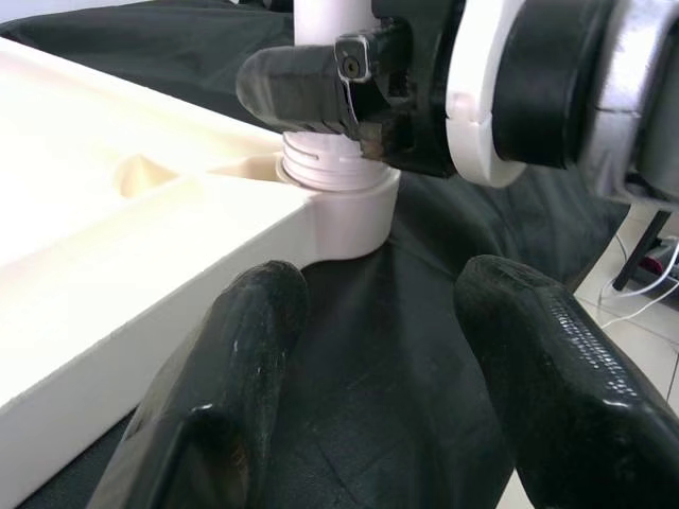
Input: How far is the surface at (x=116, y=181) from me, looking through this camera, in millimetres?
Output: 196 mm
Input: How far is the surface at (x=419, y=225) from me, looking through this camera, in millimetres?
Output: 216 mm
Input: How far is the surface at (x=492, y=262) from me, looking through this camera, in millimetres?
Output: 91 mm
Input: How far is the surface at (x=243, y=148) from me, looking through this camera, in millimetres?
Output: 199 mm
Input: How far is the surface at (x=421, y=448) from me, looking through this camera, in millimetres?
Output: 126 mm
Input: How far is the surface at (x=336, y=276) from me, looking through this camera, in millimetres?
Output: 183 mm
